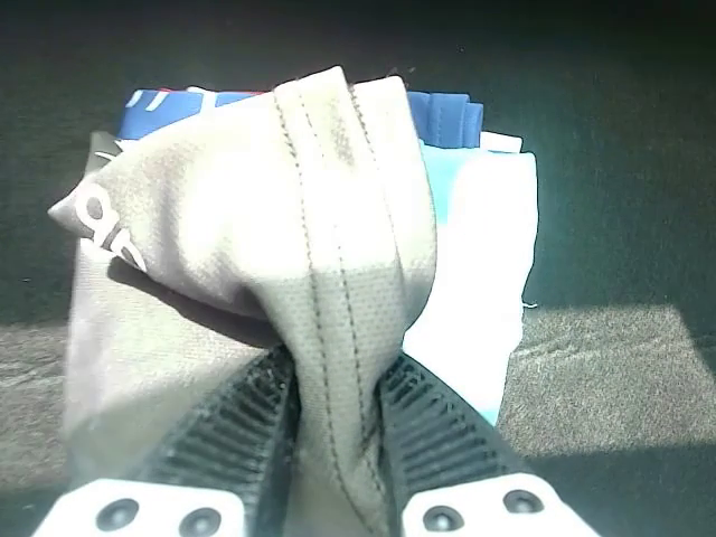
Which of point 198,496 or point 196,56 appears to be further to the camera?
point 196,56

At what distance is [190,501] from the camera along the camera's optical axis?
74 mm

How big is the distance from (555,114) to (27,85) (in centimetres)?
30.7

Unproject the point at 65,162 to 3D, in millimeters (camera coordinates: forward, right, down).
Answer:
(257, -145, -50)

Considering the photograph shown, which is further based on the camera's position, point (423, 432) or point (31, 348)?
point (31, 348)

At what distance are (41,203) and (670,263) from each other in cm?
37.8

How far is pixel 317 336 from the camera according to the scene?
112 millimetres

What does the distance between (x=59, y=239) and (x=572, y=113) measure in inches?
12.39

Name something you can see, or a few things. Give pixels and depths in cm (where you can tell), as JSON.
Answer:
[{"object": "blue shirt", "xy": [442, 112], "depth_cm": 23.1}, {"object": "grey shirt", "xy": [257, 224]}]

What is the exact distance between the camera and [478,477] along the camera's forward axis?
0.083 meters

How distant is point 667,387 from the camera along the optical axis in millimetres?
331

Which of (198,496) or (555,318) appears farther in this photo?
(555,318)

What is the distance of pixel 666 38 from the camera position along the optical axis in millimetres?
364

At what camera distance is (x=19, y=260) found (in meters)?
0.247

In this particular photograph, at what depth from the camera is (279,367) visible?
11.2 cm

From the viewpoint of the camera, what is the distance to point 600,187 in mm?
336

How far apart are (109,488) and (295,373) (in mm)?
45

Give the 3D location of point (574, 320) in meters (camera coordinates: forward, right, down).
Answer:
(0.321, 0.140, 0.037)
